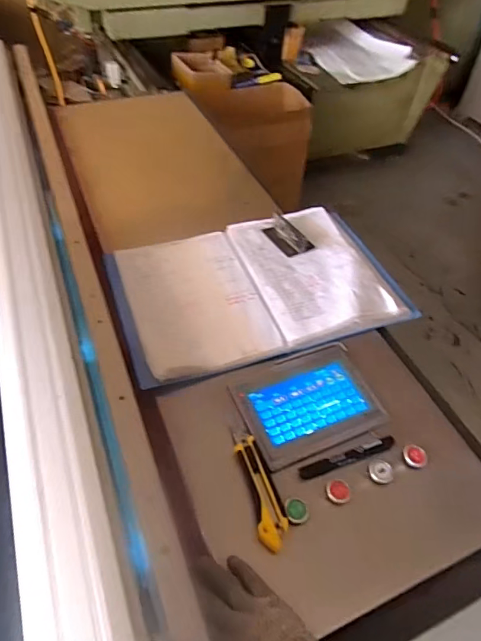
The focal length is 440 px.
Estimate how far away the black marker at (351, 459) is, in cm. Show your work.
Opposite edges: (298, 476), (394, 440)
Real size across the line of sight ≈ 13.6 cm
Apparent size = √((394 − 298)² + (476 − 440)²) = 103 px
Distance from the camera = focal length × real size ÷ apparent size = 440 × 13.6 ÷ 103 = 58.1 cm
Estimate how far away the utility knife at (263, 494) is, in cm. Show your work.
Opposite edges: (247, 434), (279, 552)
Real size across the line of sight ≈ 15.1 cm
Apparent size = √((279 − 247)² + (552 − 434)²) = 122 px
Distance from the camera = focal length × real size ÷ apparent size = 440 × 15.1 ÷ 122 = 54.5 cm
